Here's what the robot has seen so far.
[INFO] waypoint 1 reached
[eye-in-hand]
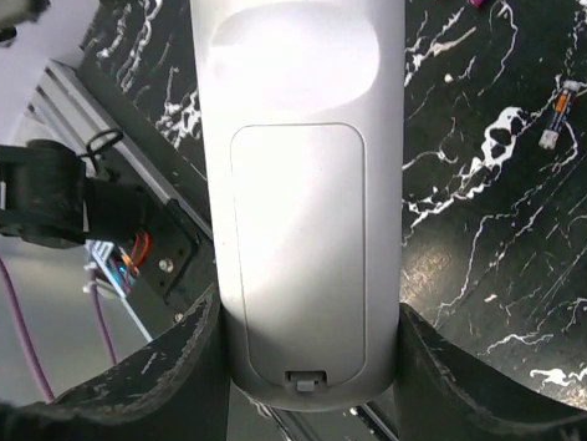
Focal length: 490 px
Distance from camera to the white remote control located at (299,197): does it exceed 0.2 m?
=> Nope
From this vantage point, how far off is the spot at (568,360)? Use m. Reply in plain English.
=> Seen from the camera, the spot at (568,360) lies at a depth of 0.285 m.
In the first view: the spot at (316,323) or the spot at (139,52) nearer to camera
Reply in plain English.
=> The nearer to the camera, of the spot at (316,323) and the spot at (139,52), is the spot at (316,323).
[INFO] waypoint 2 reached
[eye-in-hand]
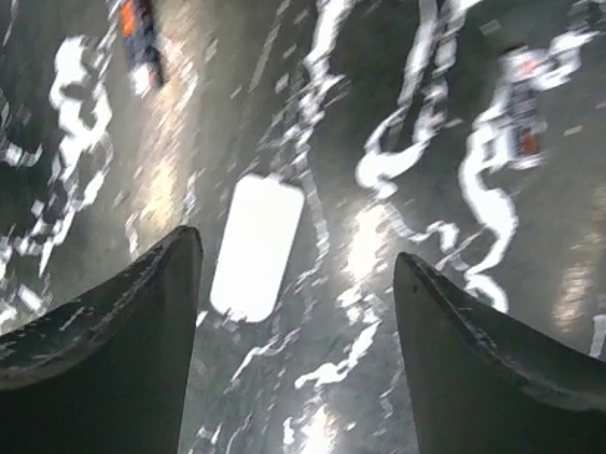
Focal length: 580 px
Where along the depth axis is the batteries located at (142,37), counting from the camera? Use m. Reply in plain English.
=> The batteries located at (142,37) appear at a camera distance of 0.215 m.
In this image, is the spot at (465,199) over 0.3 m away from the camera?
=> Nope
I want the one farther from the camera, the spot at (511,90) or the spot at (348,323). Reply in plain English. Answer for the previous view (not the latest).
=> Of the spot at (511,90) and the spot at (348,323), the more remote from the camera is the spot at (511,90).
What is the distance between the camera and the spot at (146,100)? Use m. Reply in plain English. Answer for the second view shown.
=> The spot at (146,100) sits 0.231 m from the camera.
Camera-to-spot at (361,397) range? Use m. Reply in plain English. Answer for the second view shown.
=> The distance from the camera to the spot at (361,397) comes out to 0.269 m.
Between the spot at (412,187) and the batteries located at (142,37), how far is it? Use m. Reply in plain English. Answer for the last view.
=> The batteries located at (142,37) and the spot at (412,187) are 0.119 m apart.
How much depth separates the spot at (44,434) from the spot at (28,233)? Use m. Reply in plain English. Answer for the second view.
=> With the spot at (44,434) set to zero depth, the spot at (28,233) sits at 0.198 m.
